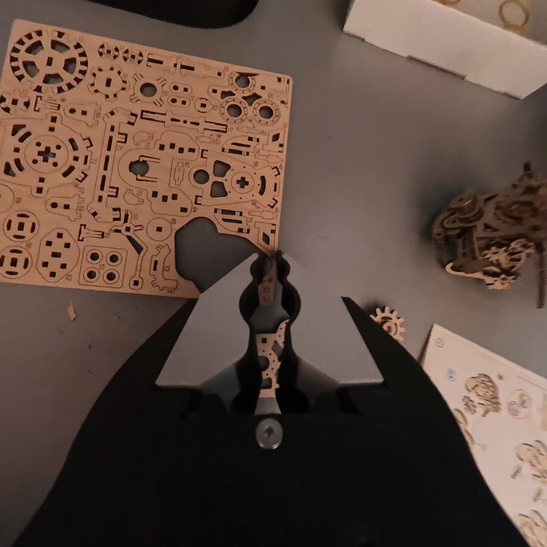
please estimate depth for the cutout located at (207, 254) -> 15.5 cm
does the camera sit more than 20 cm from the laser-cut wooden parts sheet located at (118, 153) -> No
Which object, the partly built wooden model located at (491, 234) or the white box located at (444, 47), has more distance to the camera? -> The white box
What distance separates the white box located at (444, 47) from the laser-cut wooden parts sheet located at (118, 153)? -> 25.1 cm
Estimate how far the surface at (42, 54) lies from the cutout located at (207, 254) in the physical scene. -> 16.4 cm
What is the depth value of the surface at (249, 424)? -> 5.2 cm
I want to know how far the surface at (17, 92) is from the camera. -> 14.4 cm
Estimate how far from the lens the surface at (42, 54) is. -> 14.7 cm
